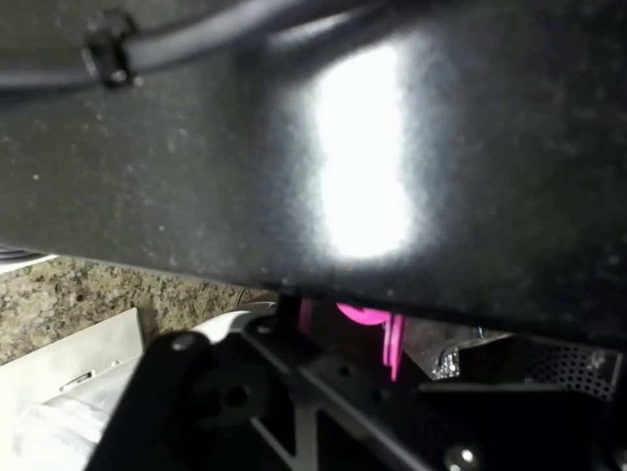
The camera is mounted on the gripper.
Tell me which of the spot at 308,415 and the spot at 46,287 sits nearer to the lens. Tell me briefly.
I'd say the spot at 308,415.

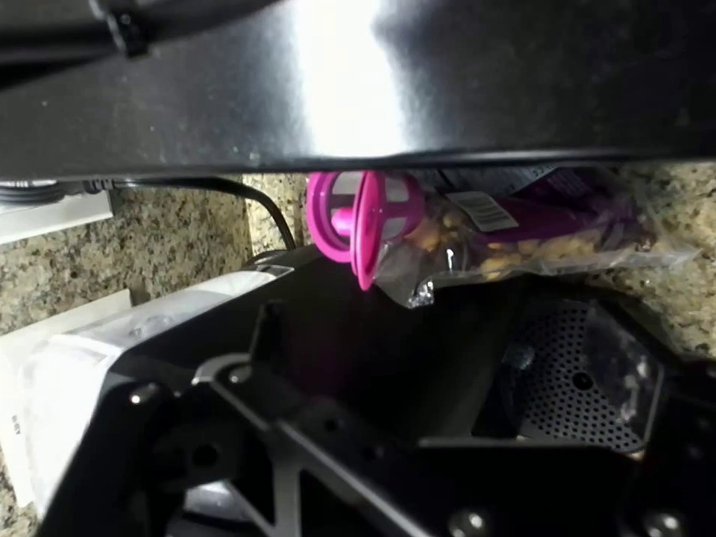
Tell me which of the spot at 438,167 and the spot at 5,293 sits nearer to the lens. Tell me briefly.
I'd say the spot at 438,167.

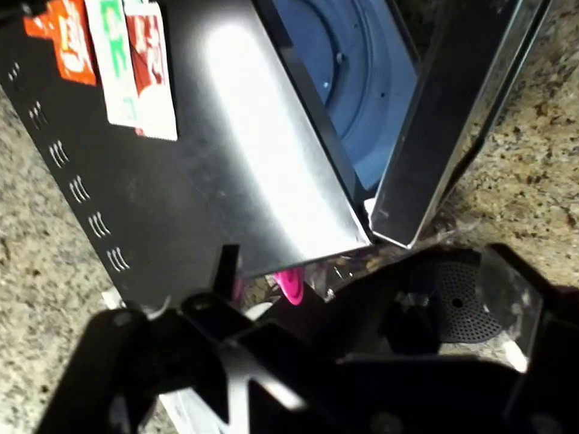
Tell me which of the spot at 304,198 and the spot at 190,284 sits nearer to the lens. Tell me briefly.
I'd say the spot at 304,198.

